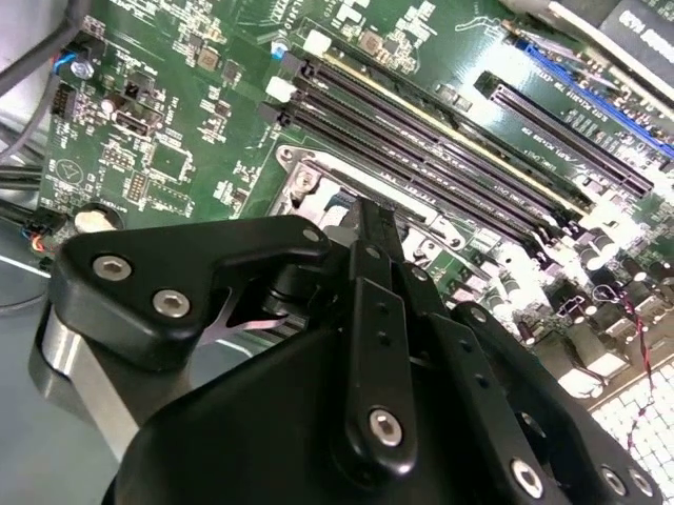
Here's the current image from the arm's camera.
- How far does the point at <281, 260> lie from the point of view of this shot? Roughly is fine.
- 4 inches.
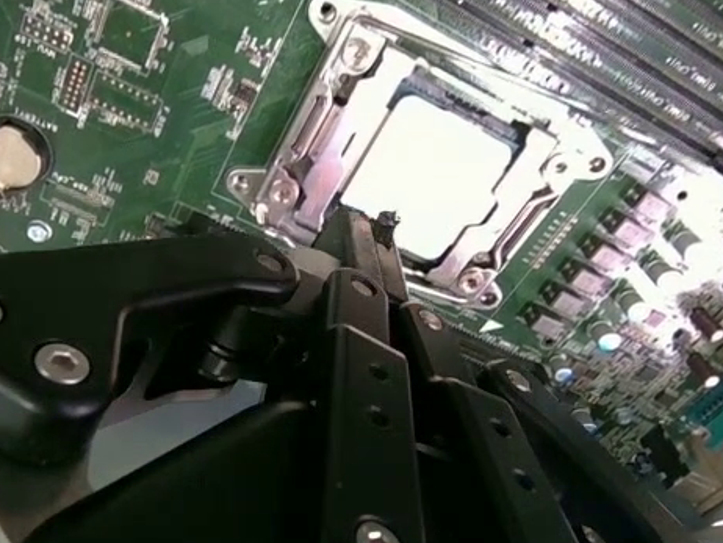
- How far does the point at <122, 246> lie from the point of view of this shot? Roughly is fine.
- 4 inches.
